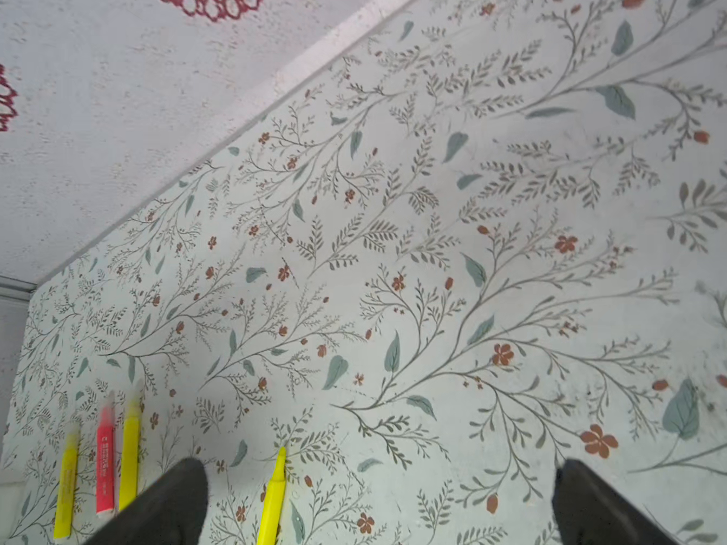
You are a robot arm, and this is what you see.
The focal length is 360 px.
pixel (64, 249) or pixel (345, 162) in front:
pixel (345, 162)
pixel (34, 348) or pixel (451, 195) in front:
pixel (451, 195)
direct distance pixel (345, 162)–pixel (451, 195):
14 centimetres
